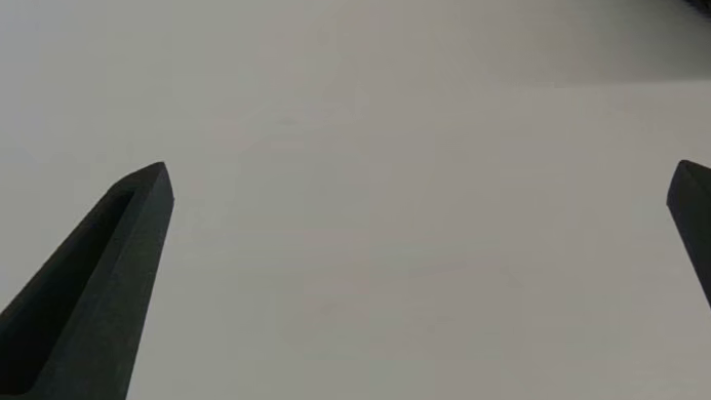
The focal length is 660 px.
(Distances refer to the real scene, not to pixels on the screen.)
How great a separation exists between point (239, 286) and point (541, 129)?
15.9cm

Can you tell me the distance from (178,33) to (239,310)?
9.35 inches

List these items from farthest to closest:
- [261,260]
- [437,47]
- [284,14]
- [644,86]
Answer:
[284,14]
[437,47]
[644,86]
[261,260]

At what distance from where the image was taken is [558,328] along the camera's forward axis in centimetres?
22.0

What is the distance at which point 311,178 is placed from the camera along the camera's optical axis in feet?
0.962

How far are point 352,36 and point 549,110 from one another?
5.22 inches

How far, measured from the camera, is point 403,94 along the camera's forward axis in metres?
0.342

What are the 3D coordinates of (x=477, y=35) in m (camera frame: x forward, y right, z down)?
(0.388, 0.072, -0.097)

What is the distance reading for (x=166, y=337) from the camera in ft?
0.753

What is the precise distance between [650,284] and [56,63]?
13.50 inches

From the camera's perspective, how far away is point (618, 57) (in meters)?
0.358

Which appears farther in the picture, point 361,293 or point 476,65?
point 476,65

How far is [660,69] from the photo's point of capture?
346 millimetres

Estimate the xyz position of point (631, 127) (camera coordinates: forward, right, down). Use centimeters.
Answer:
(30.6, 13.0, -3.4)

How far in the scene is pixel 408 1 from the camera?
42.9cm

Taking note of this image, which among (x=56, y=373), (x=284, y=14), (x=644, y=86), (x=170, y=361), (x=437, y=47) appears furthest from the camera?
(x=284, y=14)

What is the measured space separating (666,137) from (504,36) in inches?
4.78

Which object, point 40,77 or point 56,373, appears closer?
point 56,373

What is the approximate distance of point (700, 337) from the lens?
8.38 inches

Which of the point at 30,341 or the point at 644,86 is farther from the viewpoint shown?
the point at 644,86

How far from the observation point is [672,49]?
0.361 meters

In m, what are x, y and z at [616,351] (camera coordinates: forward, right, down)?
(0.212, 0.085, 0.049)

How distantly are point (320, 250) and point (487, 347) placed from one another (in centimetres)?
7.6
